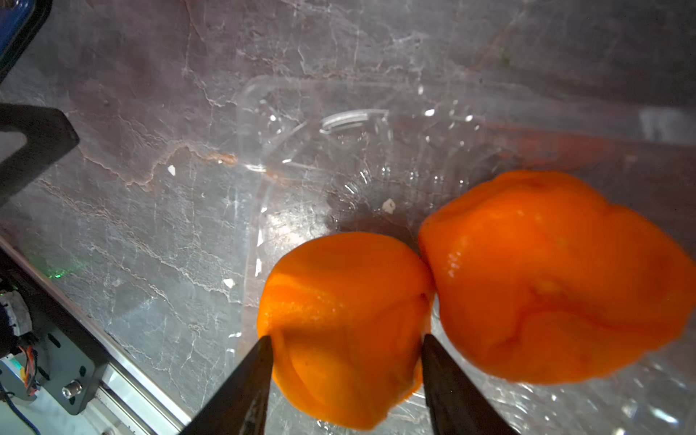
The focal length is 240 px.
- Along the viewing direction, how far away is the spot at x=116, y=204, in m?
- Around 0.184 m.
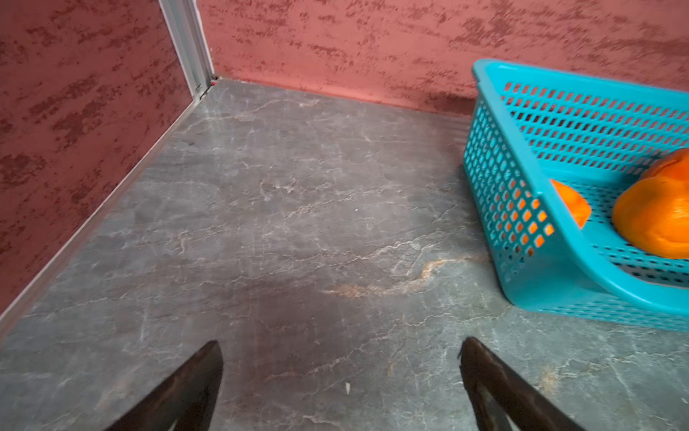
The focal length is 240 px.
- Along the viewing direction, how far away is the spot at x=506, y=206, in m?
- Around 0.206 m.
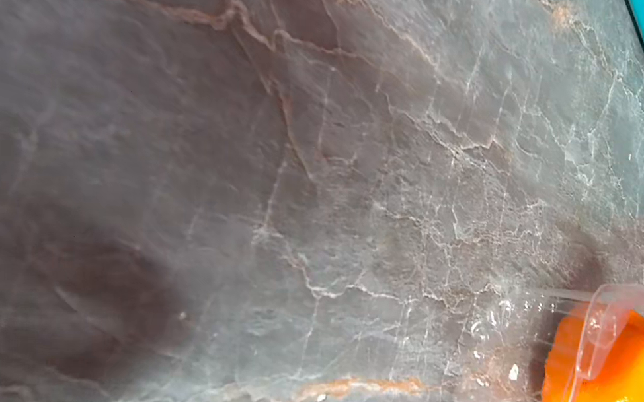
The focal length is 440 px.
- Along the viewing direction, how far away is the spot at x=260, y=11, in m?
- Around 0.124 m.
